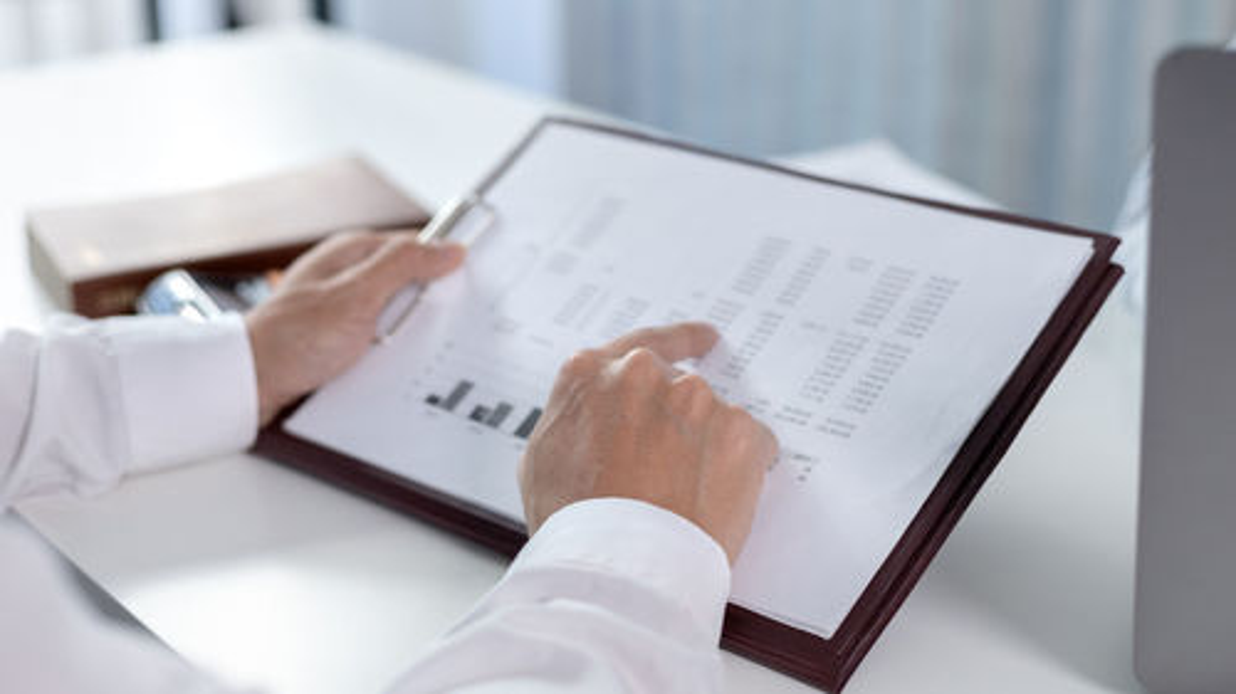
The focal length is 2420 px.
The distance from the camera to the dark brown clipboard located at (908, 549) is 98.3cm.
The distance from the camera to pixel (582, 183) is 121.5cm.
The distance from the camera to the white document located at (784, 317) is 109.3cm.
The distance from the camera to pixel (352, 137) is 162.1cm.
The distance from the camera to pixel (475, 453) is 109.7cm.
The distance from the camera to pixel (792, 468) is 103.0cm.
